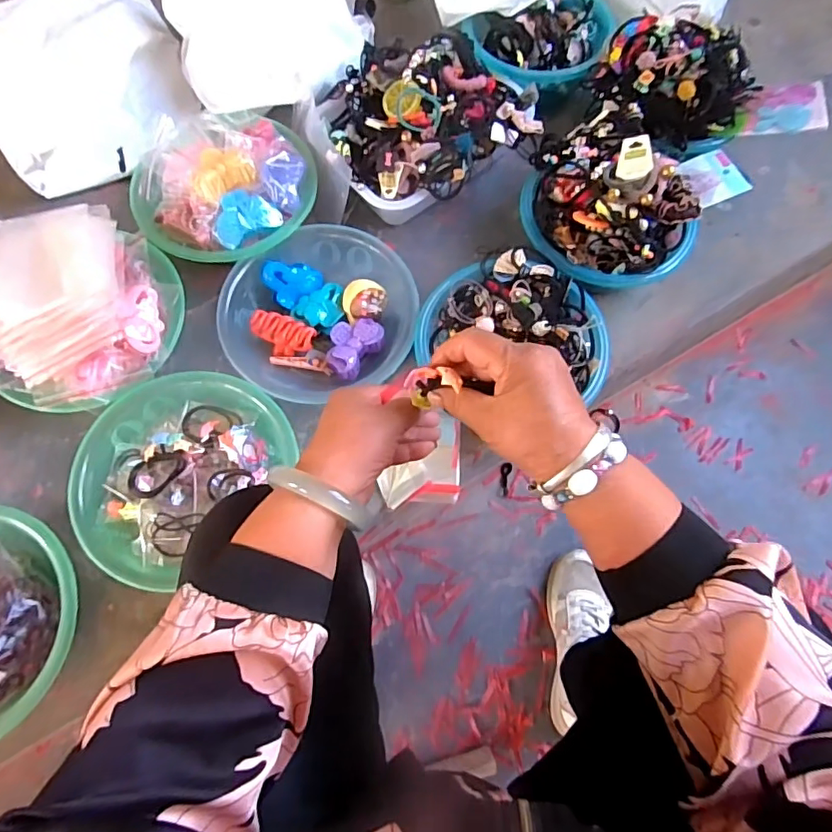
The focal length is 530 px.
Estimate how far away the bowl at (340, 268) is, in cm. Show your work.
Edges: (216, 314), (418, 314)
Physical span ≈ 25.9 cm
Span in pixels = 418 - 216 = 202 px
Depth = focal length · physical span / span in pixels = 530 · 25.9 / 202 = 68.0 cm
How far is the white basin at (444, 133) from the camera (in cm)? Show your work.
Edges: (350, 180), (538, 93)
Physical span ≈ 28.6 cm
Span in pixels = √((538 - 350)² + (180 - 93)²) = 207 px
Depth = focal length · physical span / span in pixels = 530 · 28.6 / 207 = 73.2 cm
